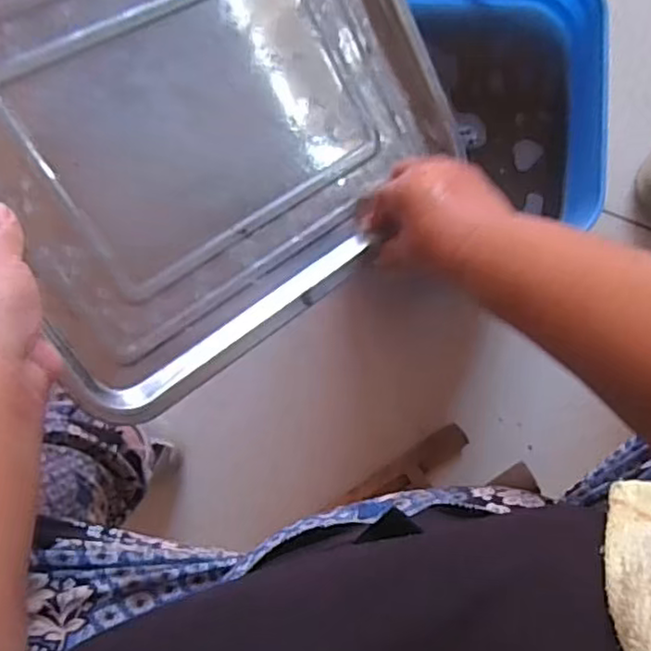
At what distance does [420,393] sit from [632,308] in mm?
477

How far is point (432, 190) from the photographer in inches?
17.97

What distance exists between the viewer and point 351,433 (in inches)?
31.43

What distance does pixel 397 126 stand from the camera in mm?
579

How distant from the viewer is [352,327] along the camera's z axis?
2.638 ft

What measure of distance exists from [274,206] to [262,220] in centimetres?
1.5

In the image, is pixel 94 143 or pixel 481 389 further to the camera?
pixel 481 389

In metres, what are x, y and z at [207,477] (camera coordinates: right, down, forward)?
(-0.139, 0.183, 0.769)

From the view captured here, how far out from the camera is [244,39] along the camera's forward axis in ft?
1.692

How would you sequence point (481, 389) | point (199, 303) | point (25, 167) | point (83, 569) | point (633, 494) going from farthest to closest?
point (481, 389) > point (199, 303) > point (25, 167) > point (83, 569) > point (633, 494)

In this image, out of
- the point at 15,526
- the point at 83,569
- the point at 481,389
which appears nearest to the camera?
the point at 15,526

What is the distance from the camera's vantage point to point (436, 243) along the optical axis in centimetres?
43.5

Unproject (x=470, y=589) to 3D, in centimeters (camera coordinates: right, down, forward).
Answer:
(4.4, 8.1, 18.9)

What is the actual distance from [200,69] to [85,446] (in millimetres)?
318

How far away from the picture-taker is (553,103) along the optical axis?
631 millimetres

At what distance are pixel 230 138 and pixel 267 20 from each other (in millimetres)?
91

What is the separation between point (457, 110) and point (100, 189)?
0.339 meters

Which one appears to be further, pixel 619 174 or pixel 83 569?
pixel 619 174

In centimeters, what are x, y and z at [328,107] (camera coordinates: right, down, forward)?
(0.4, -16.8, 55.1)

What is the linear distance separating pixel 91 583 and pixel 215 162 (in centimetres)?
30.4

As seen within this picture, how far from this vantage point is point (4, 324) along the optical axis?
1.145ft

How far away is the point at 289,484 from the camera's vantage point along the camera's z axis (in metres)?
0.786

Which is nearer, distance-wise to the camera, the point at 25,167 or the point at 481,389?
the point at 25,167
